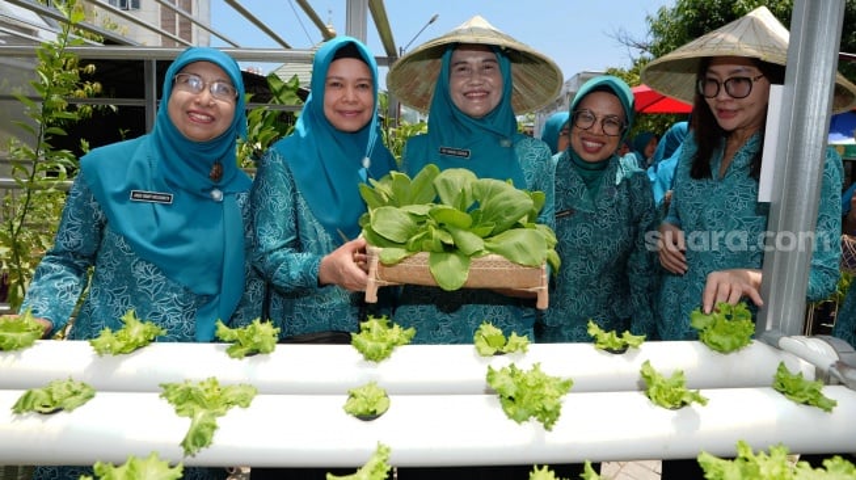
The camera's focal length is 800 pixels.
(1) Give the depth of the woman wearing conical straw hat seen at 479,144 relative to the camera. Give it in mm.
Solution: The depth is 1749 millimetres.
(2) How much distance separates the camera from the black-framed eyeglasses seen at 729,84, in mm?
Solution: Approximately 1686 millimetres.
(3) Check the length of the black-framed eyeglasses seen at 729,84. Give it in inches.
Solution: Roughly 5.7 inches at its longest.
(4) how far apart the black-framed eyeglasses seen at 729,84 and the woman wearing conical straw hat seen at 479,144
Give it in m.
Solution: About 0.544 metres apart.
